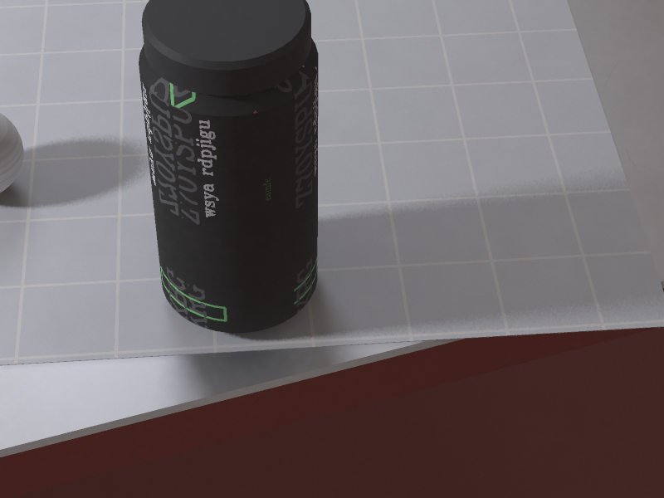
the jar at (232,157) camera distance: 52 cm
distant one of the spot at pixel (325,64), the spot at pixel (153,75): the spot at pixel (325,64)
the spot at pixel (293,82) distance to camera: 52 cm
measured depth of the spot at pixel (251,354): 59 cm
